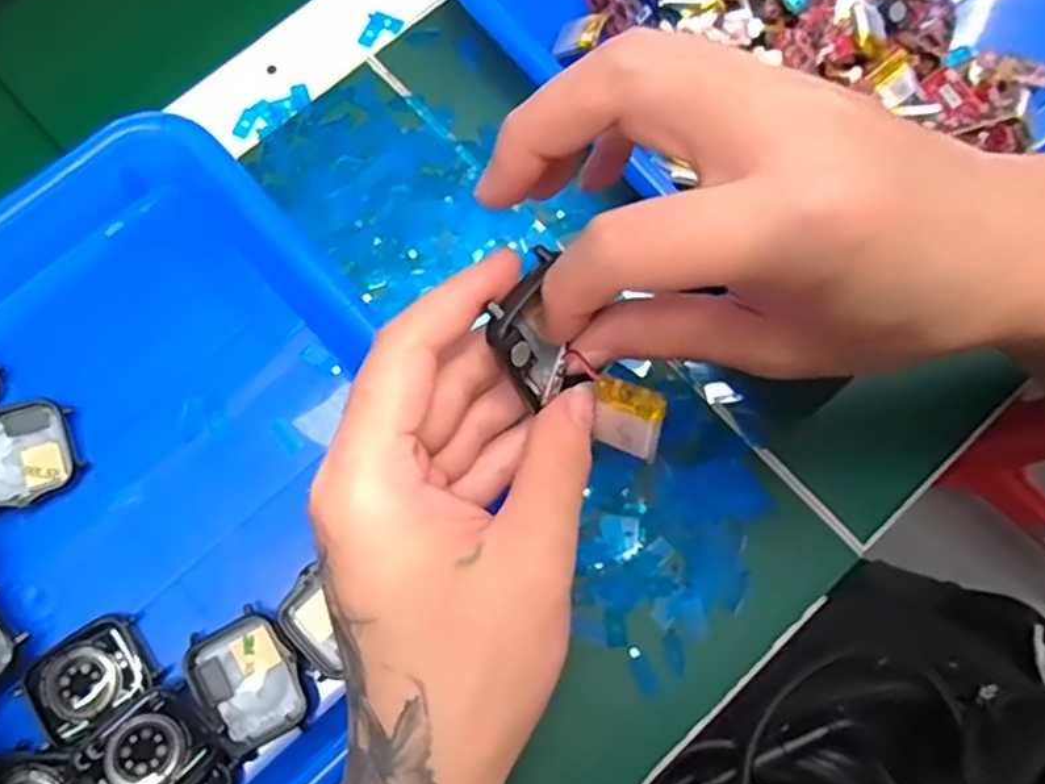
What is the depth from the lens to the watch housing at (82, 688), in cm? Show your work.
Edges: (37, 714), (140, 643)
True size parallel to the image plane ≈ 4.6 cm
Apparent size = √((140 − 37)² + (714 − 643)²) = 125 px
Focal length ≈ 770 px
Distance = focal length × true size / apparent size = 770 × 4.6 / 125 = 28.3 cm
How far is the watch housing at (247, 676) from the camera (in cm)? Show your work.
Edges: (220, 629), (279, 737)
True size parallel to the image plane ≈ 4.5 cm
Apparent size = √((279 − 220)² + (737 − 629)²) = 123 px
Distance = focal length × true size / apparent size = 770 × 4.5 / 123 = 28.2 cm
